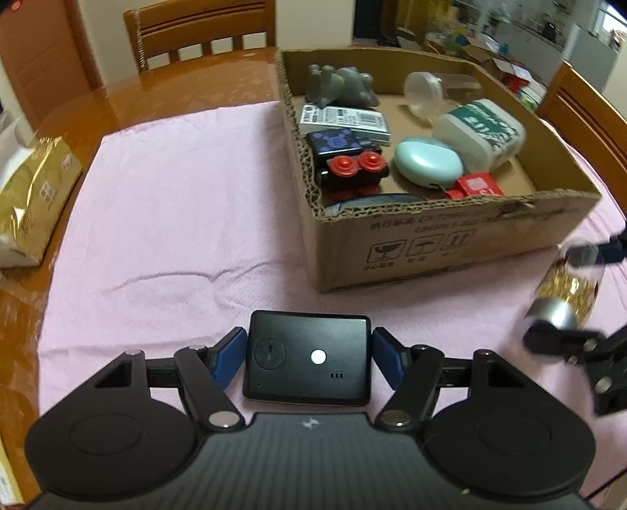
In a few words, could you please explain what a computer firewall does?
Filters network traffic
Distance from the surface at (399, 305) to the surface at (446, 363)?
0.092 metres
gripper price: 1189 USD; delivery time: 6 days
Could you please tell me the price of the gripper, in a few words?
1189 USD
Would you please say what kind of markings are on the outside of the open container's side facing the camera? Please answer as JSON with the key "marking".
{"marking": "printed handling symbols and text"}
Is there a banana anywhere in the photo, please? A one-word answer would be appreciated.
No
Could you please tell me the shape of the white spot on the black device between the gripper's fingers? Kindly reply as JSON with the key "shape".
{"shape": "round"}
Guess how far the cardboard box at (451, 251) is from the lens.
0.170 metres
